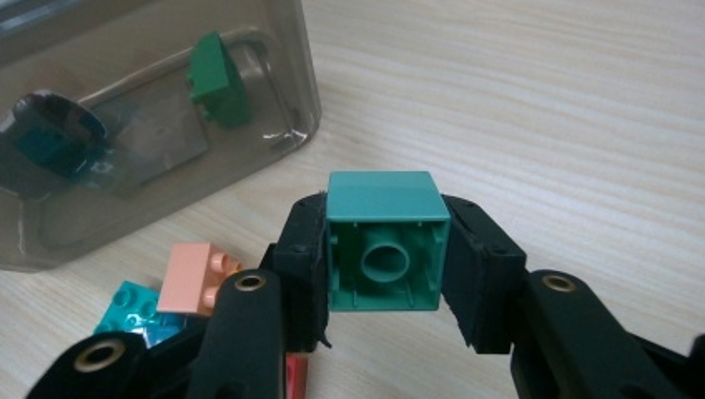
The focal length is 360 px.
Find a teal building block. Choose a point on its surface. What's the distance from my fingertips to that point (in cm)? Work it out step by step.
Where the fingertips would meet: at (380, 220), depth: about 11.2 cm
Teal building block: at (388, 216), depth: about 8.5 cm
Forward = object depth - fingertip depth = 8.5 - 11.2 = -2.7 cm
Right of the fingertips: about 0.0 cm
Down from the fingertips: about -0.2 cm
Straight-line distance = sqrt(forward^2 + right^2 + down^2) = sqrt((-2.7)^2 + 0.0^2 + (-0.2)^2) = 2.7 cm
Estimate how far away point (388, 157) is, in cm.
20.9
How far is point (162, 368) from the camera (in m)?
0.061
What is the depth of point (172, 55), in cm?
12.5
